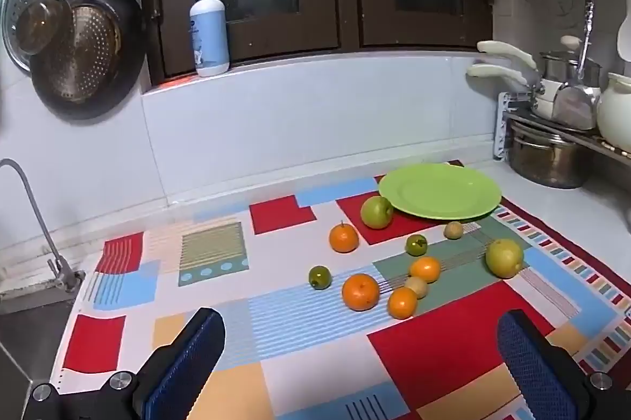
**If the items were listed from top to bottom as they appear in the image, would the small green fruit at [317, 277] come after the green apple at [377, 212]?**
Yes

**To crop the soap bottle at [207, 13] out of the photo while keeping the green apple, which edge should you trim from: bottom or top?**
Top

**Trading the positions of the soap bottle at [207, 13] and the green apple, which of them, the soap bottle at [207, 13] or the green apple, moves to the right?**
The soap bottle

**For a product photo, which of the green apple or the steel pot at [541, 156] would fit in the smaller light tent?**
The green apple

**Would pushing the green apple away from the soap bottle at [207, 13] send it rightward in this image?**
Yes

